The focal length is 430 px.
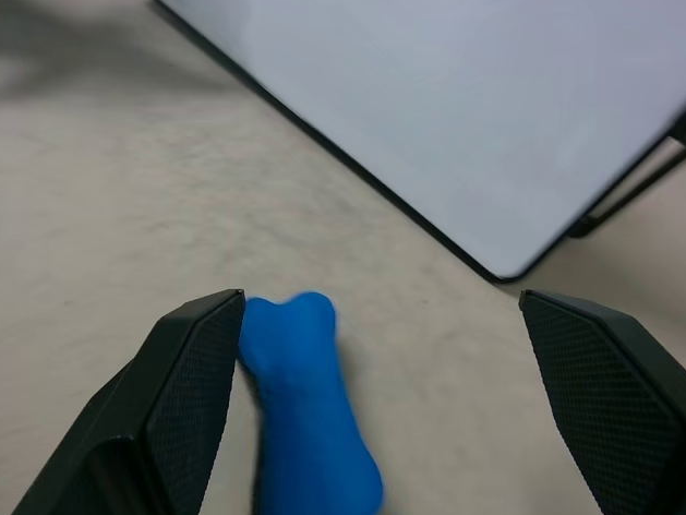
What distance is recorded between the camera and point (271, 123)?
0.243 metres

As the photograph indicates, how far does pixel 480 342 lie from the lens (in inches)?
7.58

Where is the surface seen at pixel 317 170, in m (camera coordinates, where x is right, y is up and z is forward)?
(-0.014, 0.047, 0.231)

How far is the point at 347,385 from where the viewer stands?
0.518ft

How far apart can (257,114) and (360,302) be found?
0.427 feet

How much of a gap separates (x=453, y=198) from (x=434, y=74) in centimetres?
5.8

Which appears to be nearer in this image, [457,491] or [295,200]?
[457,491]

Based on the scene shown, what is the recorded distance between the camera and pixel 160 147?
8.06 inches

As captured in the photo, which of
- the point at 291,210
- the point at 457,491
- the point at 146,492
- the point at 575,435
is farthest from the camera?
the point at 291,210

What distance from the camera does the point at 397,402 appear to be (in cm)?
16.0

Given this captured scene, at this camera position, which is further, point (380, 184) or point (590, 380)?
point (380, 184)

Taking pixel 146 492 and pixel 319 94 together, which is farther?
pixel 319 94

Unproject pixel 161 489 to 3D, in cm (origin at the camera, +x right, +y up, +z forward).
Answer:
(-2.6, -3.4, 6.2)

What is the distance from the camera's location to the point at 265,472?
0.408 ft

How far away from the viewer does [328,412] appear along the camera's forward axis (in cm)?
12.9

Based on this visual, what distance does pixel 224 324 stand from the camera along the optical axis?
8.9 cm

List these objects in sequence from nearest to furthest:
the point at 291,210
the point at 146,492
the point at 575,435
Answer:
the point at 146,492, the point at 575,435, the point at 291,210

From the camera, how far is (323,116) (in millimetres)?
235

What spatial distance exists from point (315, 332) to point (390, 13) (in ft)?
0.493

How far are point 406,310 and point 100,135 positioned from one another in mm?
161

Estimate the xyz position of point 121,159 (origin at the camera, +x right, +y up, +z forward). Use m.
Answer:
(-0.100, 0.044, 0.192)

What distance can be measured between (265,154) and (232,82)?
64 mm

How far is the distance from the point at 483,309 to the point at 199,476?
0.162m
